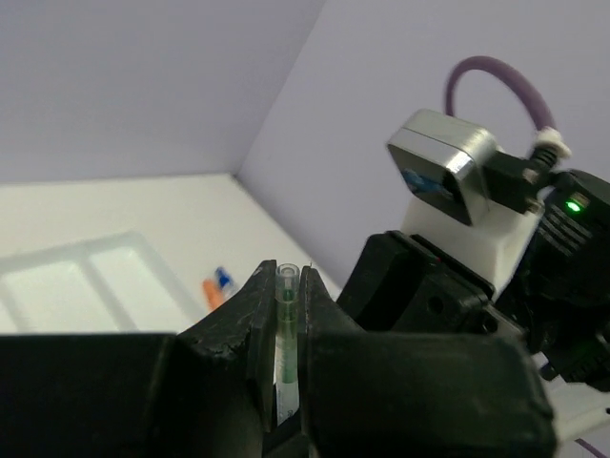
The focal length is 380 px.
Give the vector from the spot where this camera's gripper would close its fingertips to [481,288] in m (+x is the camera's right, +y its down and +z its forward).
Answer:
(0.078, 0.006, 0.002)

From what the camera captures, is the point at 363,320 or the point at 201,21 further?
the point at 201,21

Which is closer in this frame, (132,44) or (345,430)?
(345,430)

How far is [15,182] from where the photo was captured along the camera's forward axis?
1.906 feet

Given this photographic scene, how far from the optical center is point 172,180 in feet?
2.593

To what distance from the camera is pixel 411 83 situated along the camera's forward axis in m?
0.729

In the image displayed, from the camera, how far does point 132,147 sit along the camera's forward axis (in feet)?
2.333

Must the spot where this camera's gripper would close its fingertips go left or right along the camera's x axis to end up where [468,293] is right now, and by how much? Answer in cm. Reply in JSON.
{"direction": "right", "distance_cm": 6.8}

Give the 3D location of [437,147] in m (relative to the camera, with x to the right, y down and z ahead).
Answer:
(0.051, -0.033, 0.144)

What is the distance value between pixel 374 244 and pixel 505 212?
5.7cm

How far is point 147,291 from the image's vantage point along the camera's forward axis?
1.806 ft

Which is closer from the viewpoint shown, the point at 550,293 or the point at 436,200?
the point at 436,200

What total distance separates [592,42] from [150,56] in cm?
69.4

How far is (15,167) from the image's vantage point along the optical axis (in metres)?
0.577

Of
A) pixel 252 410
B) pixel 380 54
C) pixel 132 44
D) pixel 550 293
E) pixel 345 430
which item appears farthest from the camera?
pixel 380 54

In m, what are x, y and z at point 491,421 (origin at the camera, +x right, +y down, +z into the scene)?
(0.015, 0.015, 0.029)

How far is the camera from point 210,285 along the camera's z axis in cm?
62.1

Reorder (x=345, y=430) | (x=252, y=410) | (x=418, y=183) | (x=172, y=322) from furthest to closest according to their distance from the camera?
(x=172, y=322)
(x=418, y=183)
(x=252, y=410)
(x=345, y=430)

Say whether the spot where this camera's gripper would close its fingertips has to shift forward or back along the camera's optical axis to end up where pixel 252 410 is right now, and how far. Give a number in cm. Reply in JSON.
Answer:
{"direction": "back", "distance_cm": 8.3}

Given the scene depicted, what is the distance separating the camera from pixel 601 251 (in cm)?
17.4

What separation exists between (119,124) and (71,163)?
10.5 centimetres

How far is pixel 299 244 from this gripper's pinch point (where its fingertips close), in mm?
794

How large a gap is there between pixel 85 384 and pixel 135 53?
2.208 ft

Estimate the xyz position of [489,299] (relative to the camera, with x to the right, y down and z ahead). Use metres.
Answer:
(0.073, 0.026, 0.147)

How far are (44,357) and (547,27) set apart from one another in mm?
780

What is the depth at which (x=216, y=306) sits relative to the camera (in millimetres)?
598

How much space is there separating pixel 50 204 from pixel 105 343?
0.663m
